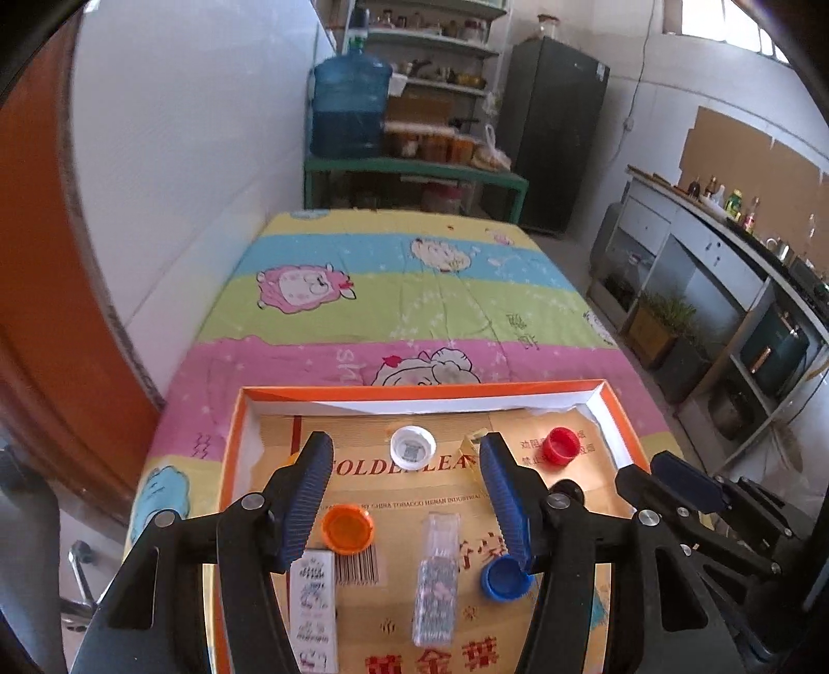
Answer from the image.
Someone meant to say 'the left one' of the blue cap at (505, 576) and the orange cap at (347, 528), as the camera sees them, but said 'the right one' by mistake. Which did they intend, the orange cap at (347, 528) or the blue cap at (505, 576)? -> the orange cap
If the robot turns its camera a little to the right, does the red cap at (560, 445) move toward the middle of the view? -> yes
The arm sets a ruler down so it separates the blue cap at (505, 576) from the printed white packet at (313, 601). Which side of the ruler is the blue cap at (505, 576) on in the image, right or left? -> right
